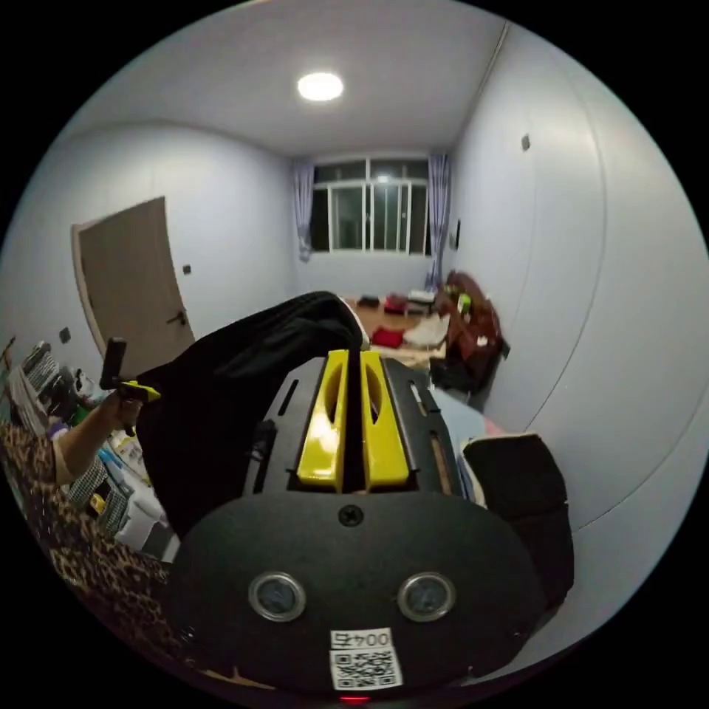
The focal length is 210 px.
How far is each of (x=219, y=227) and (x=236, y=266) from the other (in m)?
0.605

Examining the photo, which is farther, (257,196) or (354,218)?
(354,218)

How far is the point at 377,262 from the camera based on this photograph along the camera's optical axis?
3.548 metres

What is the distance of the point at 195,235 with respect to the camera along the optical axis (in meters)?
1.712

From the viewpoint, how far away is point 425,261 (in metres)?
3.372

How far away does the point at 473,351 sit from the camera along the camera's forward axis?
133.4cm

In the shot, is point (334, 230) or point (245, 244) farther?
point (334, 230)

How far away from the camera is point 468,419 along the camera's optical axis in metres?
0.865

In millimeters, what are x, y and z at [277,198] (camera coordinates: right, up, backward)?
(-1364, 2772, -2755)

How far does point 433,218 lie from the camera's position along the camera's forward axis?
2920 millimetres

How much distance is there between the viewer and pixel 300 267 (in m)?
3.824

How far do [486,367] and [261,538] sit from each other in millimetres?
1597

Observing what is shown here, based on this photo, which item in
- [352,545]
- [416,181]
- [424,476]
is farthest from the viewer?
[416,181]

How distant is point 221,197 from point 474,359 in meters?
3.346

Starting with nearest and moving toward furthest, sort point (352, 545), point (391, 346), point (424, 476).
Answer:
point (352, 545) < point (424, 476) < point (391, 346)

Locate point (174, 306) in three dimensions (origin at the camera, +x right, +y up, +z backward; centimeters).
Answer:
(-162.2, 48.5, -138.3)

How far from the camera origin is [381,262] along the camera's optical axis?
11.579 ft

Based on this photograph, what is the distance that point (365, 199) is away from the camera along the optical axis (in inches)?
122.04

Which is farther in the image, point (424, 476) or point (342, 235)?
point (342, 235)

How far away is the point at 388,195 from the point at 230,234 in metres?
2.689

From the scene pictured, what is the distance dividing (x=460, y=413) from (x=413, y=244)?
3456 millimetres

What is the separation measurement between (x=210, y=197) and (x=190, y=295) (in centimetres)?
126.7

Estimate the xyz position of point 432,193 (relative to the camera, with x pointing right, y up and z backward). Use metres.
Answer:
(1.266, 2.800, -2.686)
